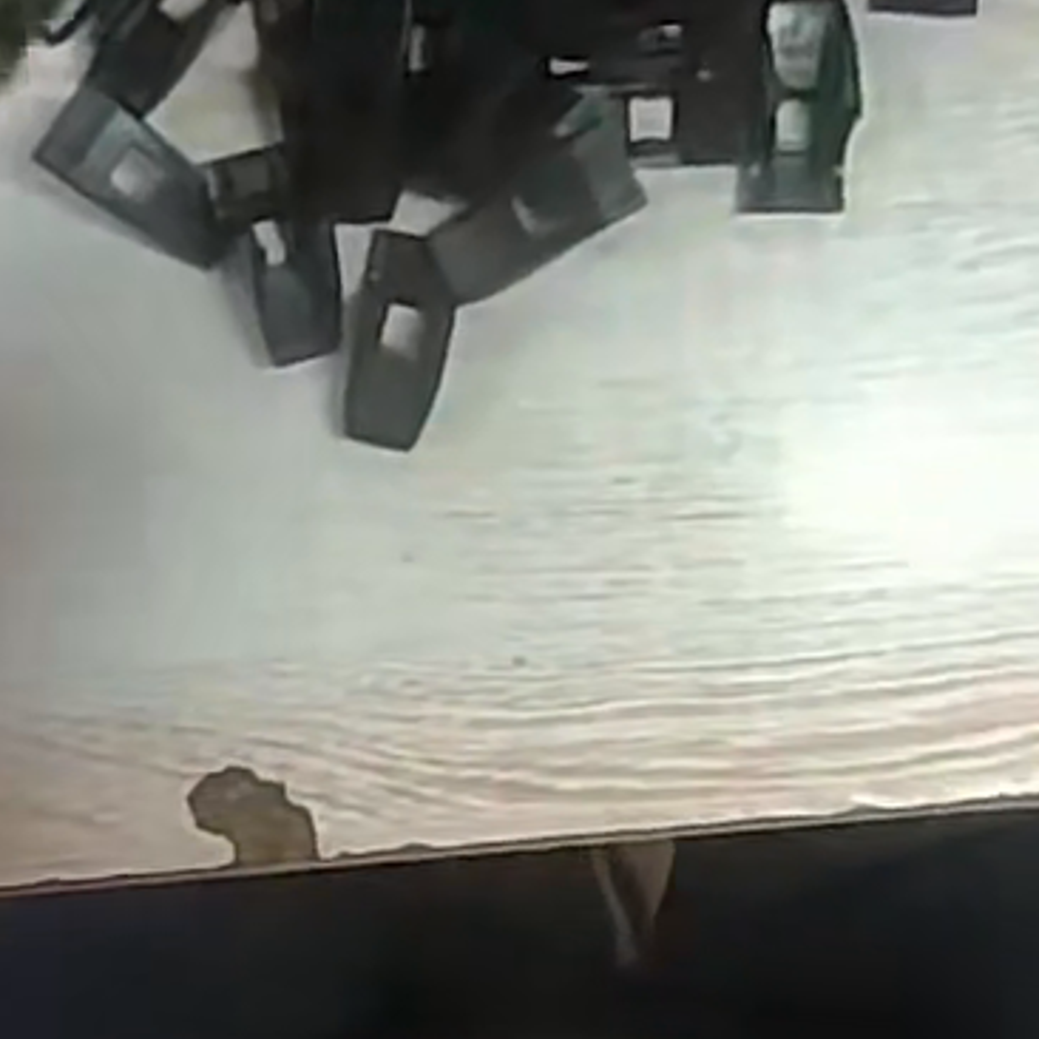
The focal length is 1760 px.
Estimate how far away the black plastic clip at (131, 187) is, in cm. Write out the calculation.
Opposite edges: (54, 117), (230, 244)
Actual size ≈ 4.2 cm
Apparent size = √((230 − 54)² + (244 − 117)²) = 217 px
Depth = focal length × actual size ÷ apparent size = 1760 × 4.2 ÷ 217 = 34.1 cm
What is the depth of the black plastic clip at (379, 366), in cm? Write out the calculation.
Opposite edges: (421, 236), (376, 447)
Actual size ≈ 4.3 cm
Apparent size = √((421 − 376)² + (447 − 236)²) = 216 px
Depth = focal length × actual size ÷ apparent size = 1760 × 4.3 ÷ 216 = 35.0 cm
